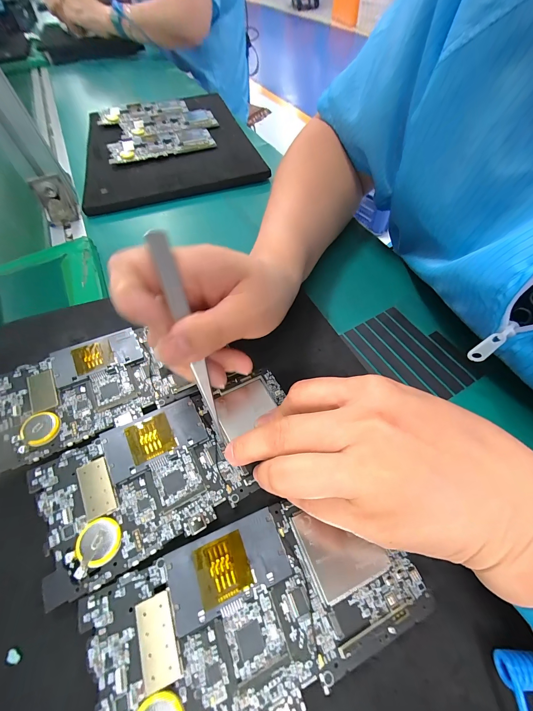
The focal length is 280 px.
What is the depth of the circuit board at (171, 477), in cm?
16.9
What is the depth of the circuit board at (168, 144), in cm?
42.8
